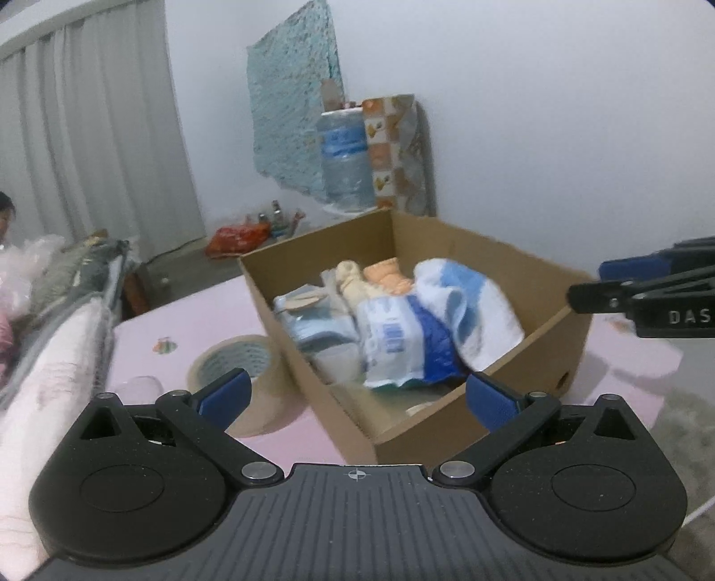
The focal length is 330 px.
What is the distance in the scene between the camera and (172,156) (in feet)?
6.90

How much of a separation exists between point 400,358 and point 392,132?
117.1 centimetres

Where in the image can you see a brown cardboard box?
(527, 353)

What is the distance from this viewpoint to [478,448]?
70 millimetres

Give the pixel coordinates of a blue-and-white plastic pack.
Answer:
(402, 349)

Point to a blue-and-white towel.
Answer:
(474, 309)

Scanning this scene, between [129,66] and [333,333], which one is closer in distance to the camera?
[333,333]

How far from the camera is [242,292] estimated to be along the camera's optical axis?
20.19 inches

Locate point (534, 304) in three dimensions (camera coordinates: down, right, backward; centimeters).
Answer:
(0.2, 17.1, -29.9)

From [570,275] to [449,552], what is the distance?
28.7 centimetres

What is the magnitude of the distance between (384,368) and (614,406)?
0.20m

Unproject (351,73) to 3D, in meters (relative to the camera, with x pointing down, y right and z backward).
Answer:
(-1.095, -0.062, -1.298)

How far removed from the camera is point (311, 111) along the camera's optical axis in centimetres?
163.7

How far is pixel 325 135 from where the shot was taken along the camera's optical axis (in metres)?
1.31

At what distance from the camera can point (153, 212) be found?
216.8 cm

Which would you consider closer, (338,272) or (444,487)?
(444,487)

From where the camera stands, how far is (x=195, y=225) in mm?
2421

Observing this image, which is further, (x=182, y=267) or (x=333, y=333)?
(x=182, y=267)

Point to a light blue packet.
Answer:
(309,317)

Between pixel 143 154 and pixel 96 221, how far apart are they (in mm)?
641

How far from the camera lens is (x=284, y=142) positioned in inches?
77.18

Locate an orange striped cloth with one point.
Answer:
(389,277)
